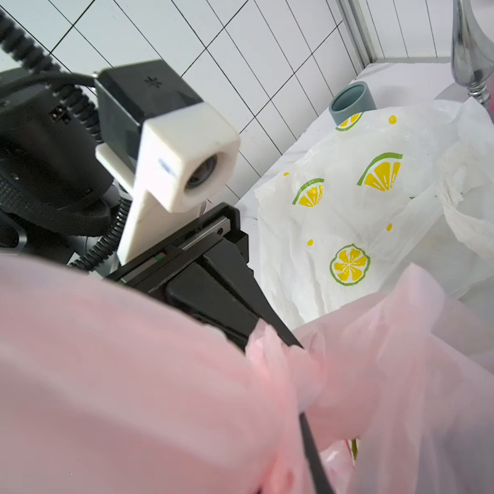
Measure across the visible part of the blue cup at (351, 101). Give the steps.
Real size ≈ 8.0 cm
Edges: (329, 111), (370, 93)
Size in the image = sqrt((370 - 329)^2 + (111 - 93)^2) = 45 px
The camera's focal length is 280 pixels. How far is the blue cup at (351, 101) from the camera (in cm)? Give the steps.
Distance = focal length * real size / size in the image = 280 * 8.0 / 45 = 49.8 cm
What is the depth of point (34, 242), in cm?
19.0
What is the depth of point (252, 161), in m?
0.738
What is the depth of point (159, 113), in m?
0.093
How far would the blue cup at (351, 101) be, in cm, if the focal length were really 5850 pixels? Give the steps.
Distance = focal length * real size / size in the image = 5850 * 8.0 / 45 = 1040.0 cm
